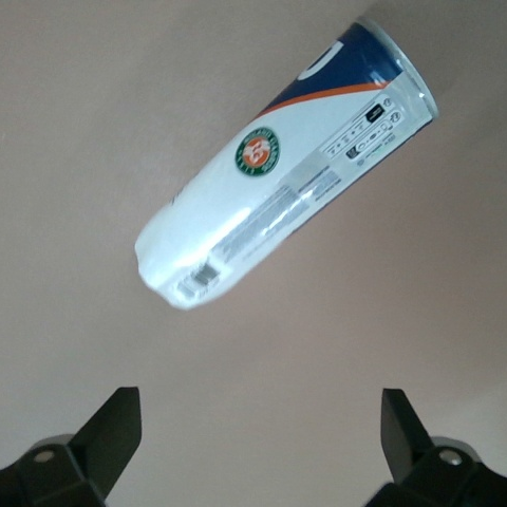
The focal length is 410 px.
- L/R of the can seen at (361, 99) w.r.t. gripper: right
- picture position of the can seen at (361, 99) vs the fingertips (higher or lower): higher
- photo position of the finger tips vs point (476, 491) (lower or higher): higher
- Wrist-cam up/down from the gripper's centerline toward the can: up
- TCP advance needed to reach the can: 66 millimeters
